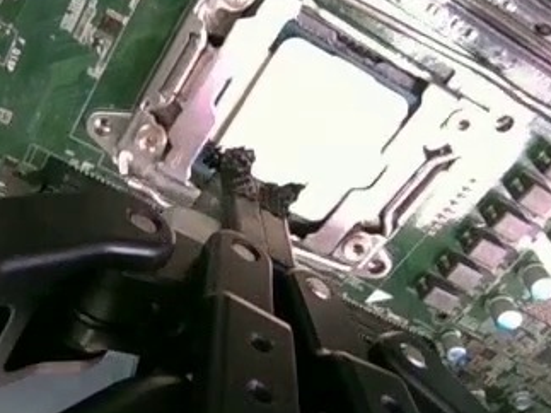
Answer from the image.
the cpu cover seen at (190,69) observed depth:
17.3 cm
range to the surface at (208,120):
18.0 cm
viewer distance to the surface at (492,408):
25.4 cm
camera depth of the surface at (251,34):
16.9 cm
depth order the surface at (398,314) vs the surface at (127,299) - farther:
the surface at (398,314)
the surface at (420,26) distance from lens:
17.7 cm
